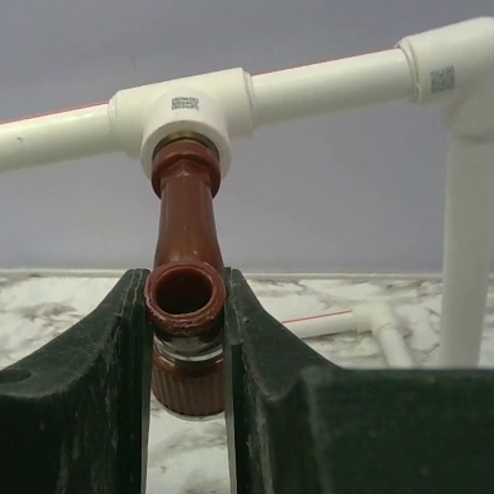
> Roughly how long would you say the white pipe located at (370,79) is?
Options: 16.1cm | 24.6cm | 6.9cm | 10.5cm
6.9cm
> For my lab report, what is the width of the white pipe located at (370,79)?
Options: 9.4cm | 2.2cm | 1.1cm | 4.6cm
2.2cm
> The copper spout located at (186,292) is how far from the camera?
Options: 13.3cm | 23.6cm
13.3cm
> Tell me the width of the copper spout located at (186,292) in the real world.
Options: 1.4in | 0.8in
0.8in
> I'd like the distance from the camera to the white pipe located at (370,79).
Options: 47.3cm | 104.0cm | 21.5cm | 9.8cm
21.5cm
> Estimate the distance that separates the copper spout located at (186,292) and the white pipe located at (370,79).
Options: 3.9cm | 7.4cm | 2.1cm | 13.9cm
13.9cm
